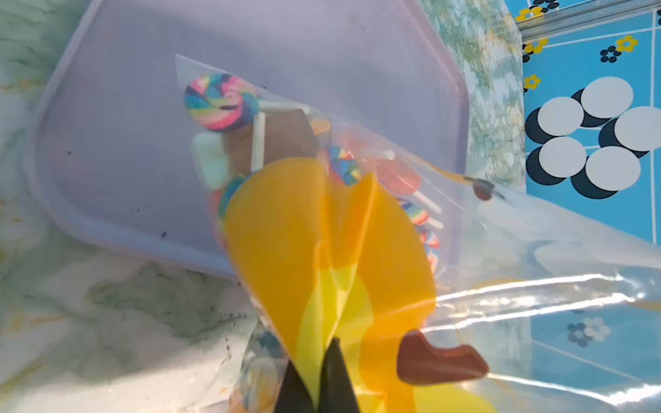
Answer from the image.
1. Compute the norm of the vector from the point at (237, 37) to the point at (599, 180). (Unit: inches) Reply in plain English.
Approximately 29.9 inches.
2. ok so the point at (99, 73) and the point at (590, 7), which one is further away from the camera in this shot
Reply in plain English.
The point at (590, 7), I'd say.
3. is the camera less than 10 inches away from the point at (170, 259)
Return a boolean.
true
4. Range to the point at (95, 219)? (Unit: inches) Reply in plain English.
About 5.6 inches from the camera.
